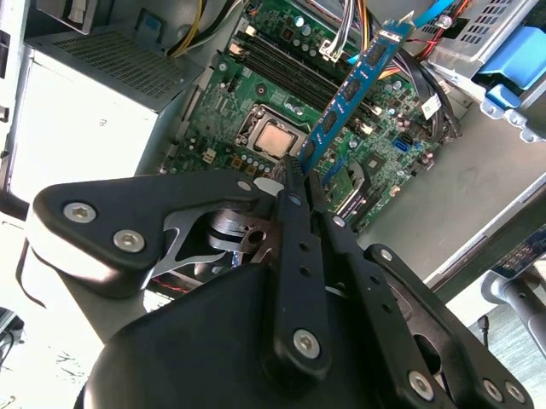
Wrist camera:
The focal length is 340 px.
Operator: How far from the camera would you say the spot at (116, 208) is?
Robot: 8.2 cm
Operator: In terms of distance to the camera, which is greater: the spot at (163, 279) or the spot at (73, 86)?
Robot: the spot at (163, 279)
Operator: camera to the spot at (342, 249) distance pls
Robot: 11.2 cm
